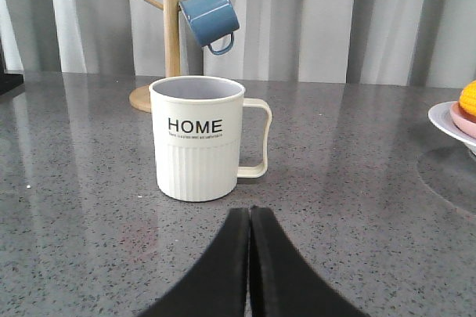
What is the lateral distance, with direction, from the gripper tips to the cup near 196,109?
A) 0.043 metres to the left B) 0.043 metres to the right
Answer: A
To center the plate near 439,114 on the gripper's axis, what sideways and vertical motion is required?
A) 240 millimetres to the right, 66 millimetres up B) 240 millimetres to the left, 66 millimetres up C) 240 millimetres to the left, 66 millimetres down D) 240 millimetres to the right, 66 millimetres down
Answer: D
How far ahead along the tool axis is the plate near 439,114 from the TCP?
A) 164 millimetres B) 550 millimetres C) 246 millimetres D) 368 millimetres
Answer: D
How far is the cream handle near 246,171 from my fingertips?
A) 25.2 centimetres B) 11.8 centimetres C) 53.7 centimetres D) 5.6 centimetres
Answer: A
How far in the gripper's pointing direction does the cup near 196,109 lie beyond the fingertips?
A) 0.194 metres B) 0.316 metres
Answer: A
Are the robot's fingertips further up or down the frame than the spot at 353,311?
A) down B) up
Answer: B
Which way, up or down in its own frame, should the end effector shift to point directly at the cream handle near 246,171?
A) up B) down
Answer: B
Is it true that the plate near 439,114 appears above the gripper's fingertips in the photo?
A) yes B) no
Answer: A
